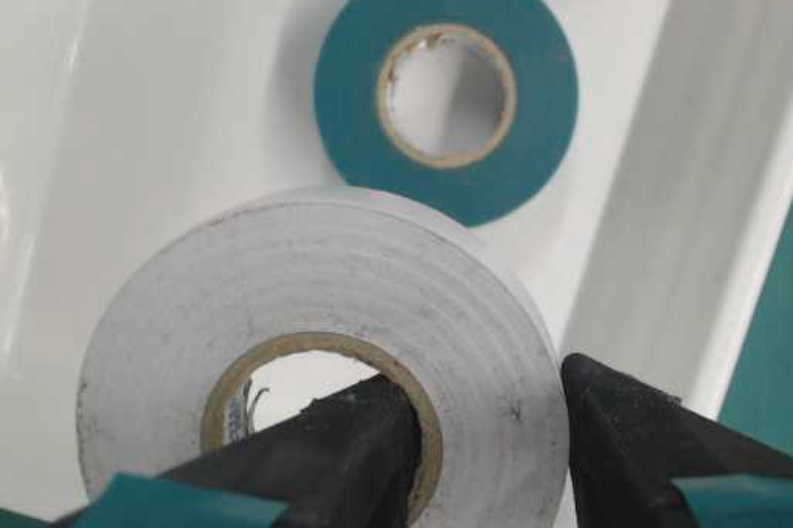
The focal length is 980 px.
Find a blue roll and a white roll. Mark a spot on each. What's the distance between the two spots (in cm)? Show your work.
Blue roll: at (474, 192), depth: about 26.7 cm
White roll: at (361, 269), depth: about 13.3 cm
Difference in the image plane: about 3.5 cm
Depth difference = 26.7 - 13.3 = 13.4 cm
Straight-line distance = sqrt(difference in the image plane^2 + depth difference^2) = sqrt(3.5^2 + 13.4^2) = 13.8 cm
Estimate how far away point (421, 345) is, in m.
0.136
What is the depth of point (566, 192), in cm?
28.8
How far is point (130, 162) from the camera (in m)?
0.287
